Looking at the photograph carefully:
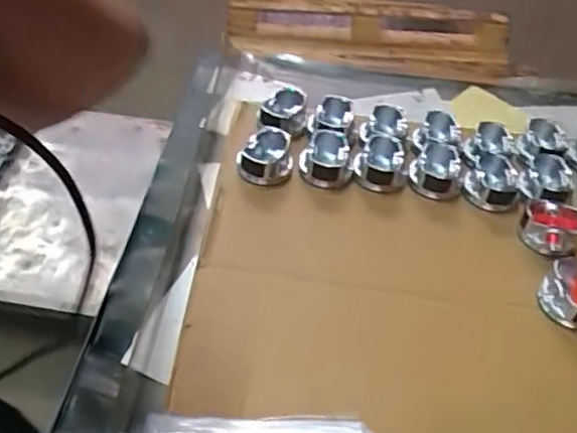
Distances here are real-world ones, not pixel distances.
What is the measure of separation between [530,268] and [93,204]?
53.07 inches

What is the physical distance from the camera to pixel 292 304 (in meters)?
0.67

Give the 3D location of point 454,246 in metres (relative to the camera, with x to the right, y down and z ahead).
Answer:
(0.200, 0.036, 0.724)

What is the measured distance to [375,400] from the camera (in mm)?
647

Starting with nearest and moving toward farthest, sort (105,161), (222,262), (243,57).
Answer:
(222,262)
(243,57)
(105,161)

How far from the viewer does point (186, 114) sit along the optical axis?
2.867 ft

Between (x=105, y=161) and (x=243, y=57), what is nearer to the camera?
(x=243, y=57)

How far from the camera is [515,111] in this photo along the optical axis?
0.96 m

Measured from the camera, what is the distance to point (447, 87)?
959 millimetres

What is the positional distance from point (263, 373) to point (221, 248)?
14.8 centimetres

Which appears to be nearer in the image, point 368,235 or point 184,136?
point 368,235

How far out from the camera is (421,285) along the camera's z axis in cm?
68.0

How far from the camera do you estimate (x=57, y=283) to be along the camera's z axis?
142.1 cm

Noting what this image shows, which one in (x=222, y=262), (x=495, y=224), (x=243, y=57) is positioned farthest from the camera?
(x=243, y=57)

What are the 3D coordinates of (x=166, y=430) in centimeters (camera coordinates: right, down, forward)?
(-10.9, 19.2, 53.5)

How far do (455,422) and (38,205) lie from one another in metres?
1.36

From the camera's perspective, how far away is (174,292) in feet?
2.15

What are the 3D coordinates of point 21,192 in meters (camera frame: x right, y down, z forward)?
(-0.748, -0.066, 1.665)

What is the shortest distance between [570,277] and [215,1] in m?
2.05

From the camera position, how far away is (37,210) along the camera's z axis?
1.61m

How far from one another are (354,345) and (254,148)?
0.28 metres

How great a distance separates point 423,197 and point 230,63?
0.40m

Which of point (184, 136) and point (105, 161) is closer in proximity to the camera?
point (184, 136)
